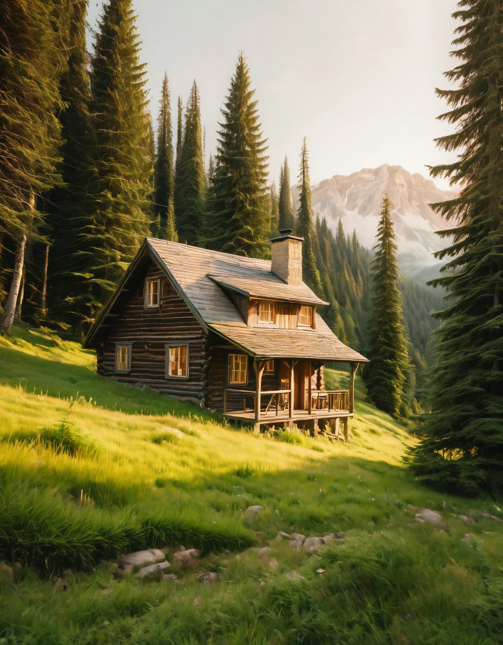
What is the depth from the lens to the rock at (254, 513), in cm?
698.4
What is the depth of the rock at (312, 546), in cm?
615.2
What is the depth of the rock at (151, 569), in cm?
480.9
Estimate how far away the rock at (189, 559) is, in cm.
532.0
